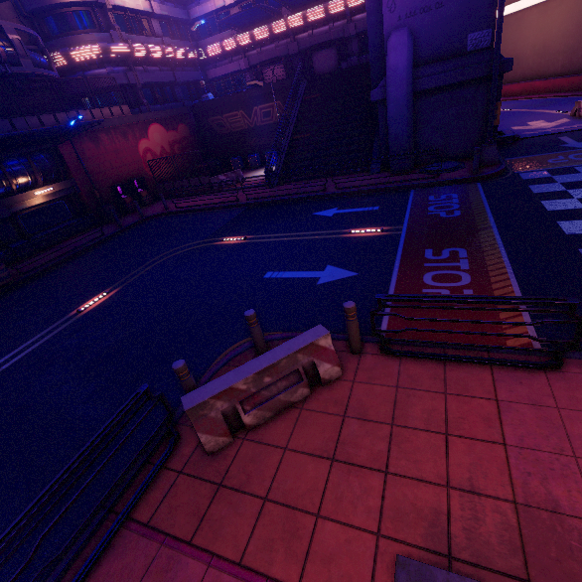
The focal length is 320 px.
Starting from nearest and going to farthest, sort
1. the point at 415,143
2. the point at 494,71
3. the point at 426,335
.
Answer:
the point at 426,335
the point at 494,71
the point at 415,143

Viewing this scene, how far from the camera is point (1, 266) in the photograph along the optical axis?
14055 millimetres

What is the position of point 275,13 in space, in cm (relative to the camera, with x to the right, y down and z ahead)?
(-126, -2282, 2621)

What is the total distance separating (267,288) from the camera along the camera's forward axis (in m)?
9.25

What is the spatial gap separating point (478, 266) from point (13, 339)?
13.6m

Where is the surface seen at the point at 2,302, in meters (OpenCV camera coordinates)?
(-11.72, 0.47, 13.03)

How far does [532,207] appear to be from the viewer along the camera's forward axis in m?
10.2

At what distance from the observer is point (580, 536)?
3090 mm

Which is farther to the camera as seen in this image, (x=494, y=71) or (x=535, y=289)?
(x=494, y=71)

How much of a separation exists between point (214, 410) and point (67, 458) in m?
3.10

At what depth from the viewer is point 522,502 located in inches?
135

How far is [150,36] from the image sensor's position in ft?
86.0

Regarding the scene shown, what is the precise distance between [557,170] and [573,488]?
13722mm

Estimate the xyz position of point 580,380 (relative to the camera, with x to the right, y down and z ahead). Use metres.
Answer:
(4.13, 1.28, 4.49)

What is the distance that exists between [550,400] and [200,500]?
494 centimetres

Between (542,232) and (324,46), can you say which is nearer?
(542,232)

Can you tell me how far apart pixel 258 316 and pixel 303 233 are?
5411mm

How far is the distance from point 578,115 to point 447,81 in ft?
39.8

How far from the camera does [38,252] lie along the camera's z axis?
1835 cm

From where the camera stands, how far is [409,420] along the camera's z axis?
14.9ft

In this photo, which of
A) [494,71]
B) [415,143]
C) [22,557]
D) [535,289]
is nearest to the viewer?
[22,557]

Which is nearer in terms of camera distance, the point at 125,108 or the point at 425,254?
the point at 425,254

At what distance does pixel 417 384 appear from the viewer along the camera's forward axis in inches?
198
